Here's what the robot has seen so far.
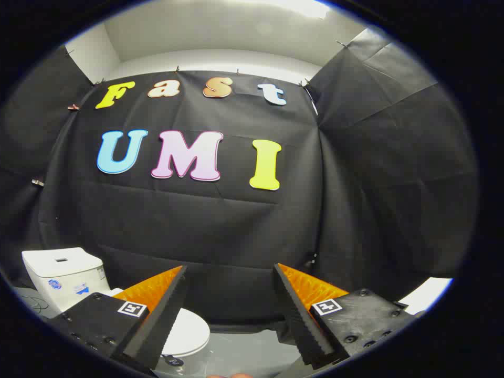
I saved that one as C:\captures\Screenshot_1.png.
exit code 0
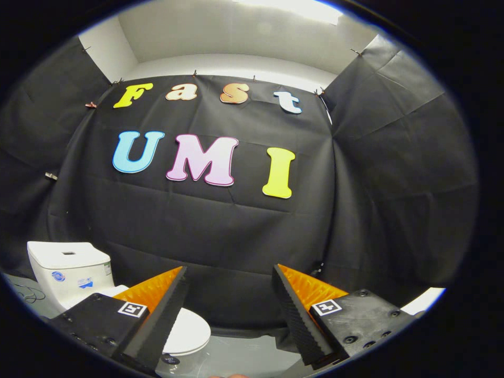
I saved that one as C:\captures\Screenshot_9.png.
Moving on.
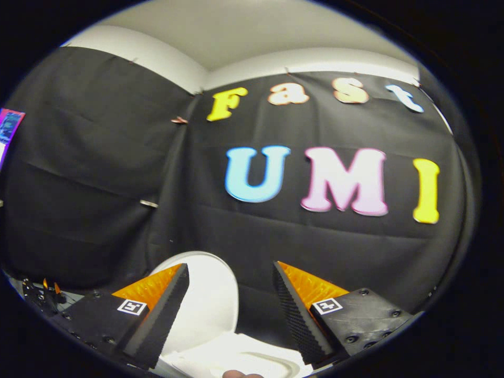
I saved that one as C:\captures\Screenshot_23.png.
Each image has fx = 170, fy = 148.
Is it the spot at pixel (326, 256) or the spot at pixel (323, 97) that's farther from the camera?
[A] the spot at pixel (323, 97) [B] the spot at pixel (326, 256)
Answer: [A] the spot at pixel (323, 97)
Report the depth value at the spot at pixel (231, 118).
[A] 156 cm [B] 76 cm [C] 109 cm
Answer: [C] 109 cm
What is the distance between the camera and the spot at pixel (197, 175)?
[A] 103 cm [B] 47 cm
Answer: [A] 103 cm
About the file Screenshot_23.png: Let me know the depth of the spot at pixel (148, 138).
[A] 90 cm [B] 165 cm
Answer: [A] 90 cm
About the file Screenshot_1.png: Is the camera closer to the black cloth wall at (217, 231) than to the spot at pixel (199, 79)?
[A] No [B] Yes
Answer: [B] Yes
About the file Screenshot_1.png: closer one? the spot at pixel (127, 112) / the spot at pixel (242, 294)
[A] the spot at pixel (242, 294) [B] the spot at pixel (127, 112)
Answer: [A] the spot at pixel (242, 294)
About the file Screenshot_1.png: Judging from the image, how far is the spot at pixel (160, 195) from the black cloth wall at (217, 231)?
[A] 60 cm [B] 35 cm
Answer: [B] 35 cm
